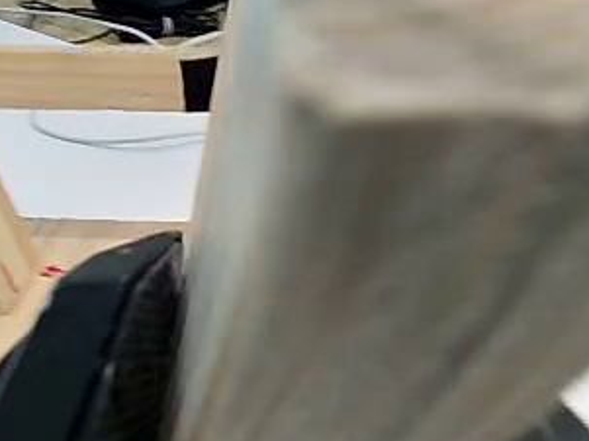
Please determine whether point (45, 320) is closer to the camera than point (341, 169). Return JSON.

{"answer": false}

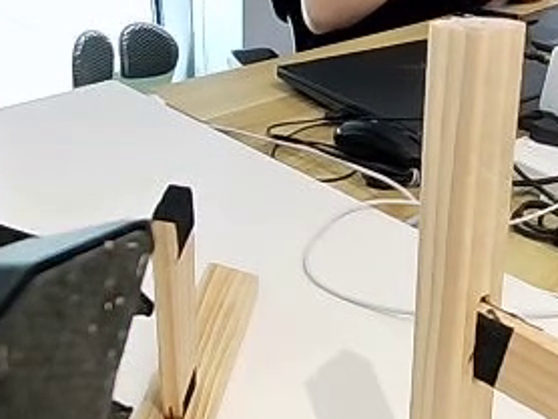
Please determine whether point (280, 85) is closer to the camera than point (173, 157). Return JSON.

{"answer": false}

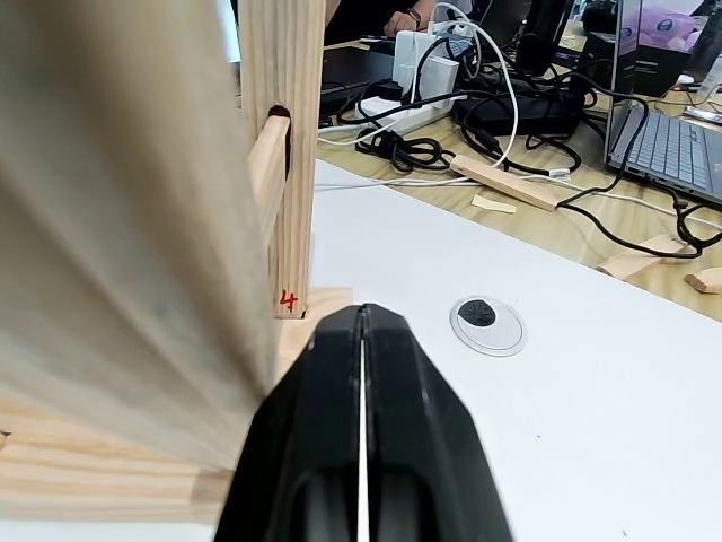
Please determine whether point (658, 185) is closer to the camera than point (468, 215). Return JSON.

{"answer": false}

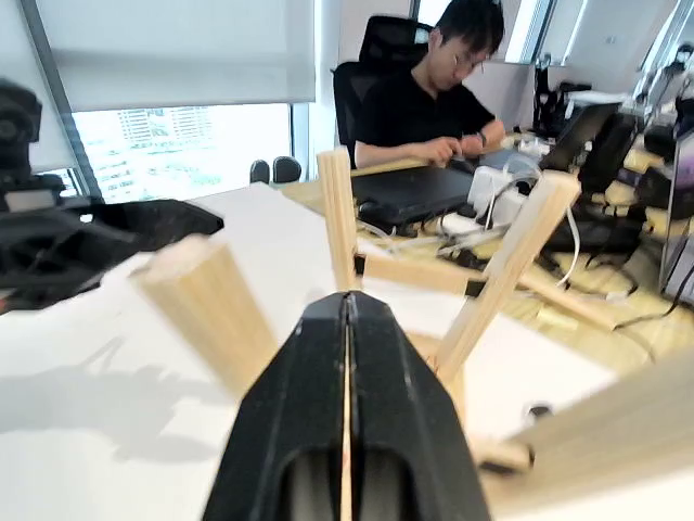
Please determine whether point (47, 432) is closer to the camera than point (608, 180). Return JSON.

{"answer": true}

